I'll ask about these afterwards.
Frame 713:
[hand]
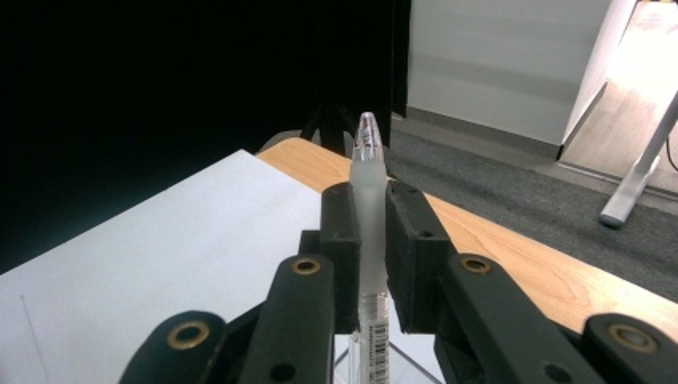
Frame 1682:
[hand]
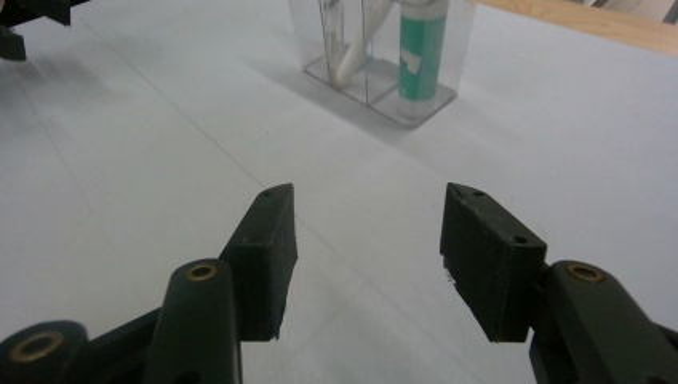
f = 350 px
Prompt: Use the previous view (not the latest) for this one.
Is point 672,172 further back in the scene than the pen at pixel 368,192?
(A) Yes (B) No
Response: A

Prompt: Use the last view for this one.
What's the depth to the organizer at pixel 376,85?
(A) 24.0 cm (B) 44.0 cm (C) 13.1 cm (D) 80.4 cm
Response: A

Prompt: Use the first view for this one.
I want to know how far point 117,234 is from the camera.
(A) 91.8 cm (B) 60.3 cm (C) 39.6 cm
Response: C

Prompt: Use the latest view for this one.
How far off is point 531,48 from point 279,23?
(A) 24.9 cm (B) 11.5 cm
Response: A

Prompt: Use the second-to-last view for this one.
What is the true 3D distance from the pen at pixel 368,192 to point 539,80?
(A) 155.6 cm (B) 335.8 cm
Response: A

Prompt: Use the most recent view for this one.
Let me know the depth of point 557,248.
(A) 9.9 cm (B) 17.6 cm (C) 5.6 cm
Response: B

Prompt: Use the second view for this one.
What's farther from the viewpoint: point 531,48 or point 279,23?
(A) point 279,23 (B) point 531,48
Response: A

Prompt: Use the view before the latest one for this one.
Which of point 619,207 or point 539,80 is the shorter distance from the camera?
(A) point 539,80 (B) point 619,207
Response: B

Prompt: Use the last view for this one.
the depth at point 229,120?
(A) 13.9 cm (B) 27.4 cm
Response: B

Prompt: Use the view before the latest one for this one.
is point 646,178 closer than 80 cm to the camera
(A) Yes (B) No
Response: B

